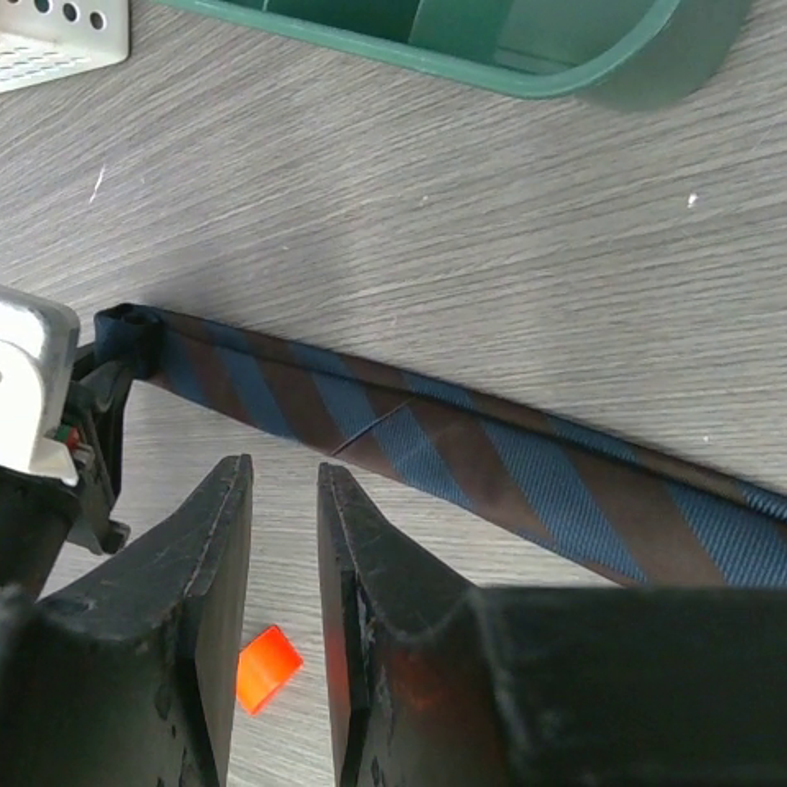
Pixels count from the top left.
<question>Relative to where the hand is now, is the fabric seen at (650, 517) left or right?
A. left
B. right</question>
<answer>B. right</answer>
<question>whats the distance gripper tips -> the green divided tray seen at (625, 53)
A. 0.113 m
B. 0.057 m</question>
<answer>A. 0.113 m</answer>
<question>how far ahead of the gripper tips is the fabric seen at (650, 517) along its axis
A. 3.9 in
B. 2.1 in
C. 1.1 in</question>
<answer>C. 1.1 in</answer>
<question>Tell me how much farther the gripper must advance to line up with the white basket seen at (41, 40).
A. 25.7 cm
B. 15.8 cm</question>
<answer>A. 25.7 cm</answer>
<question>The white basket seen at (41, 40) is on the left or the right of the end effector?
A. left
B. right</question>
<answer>A. left</answer>
